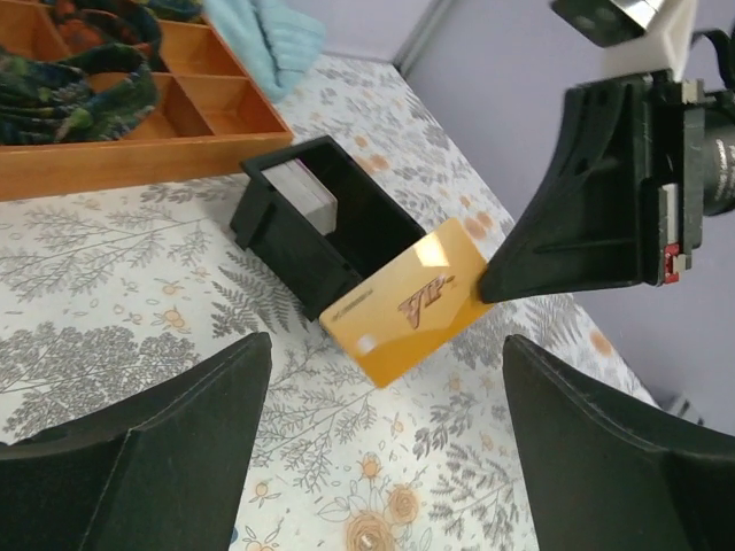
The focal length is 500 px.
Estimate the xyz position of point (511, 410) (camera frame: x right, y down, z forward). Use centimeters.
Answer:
(4.1, 3.8, 13.6)

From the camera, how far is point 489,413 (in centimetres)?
48.8

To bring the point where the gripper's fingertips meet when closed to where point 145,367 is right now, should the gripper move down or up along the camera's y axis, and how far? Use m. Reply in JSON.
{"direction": "down", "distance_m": 0.044}

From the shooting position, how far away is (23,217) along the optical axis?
373mm

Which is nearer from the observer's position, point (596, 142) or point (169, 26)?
point (596, 142)

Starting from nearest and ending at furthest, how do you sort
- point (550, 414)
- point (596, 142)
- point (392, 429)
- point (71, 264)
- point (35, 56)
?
point (550, 414)
point (596, 142)
point (71, 264)
point (392, 429)
point (35, 56)

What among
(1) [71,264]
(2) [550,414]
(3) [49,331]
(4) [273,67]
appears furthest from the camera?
(4) [273,67]

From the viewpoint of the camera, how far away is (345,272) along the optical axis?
1.289 ft

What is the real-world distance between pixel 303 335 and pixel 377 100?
46.9cm

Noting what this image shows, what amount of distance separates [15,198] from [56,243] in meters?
0.047

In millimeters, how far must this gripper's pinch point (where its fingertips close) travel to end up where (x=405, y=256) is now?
103

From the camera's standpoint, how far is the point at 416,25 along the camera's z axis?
0.846 m

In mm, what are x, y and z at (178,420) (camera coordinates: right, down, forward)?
(-33, 25, 88)

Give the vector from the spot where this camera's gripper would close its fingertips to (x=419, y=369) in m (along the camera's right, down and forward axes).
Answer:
(0.045, 0.071, 0.329)

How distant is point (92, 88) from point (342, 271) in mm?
248

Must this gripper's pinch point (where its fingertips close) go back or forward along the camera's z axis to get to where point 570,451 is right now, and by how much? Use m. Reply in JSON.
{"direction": "back", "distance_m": 0.057}

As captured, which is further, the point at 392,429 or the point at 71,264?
the point at 392,429

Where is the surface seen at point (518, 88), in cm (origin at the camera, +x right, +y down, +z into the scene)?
(23.9, -29.4, 76.7)

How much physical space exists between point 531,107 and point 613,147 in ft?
1.913

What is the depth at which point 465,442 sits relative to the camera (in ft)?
1.478

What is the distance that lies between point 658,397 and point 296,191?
630 millimetres

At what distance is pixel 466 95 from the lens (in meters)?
0.837

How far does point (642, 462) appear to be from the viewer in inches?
2.56

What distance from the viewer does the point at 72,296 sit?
356 millimetres

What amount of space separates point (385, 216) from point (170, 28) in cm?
30.1

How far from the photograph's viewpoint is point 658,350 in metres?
0.699
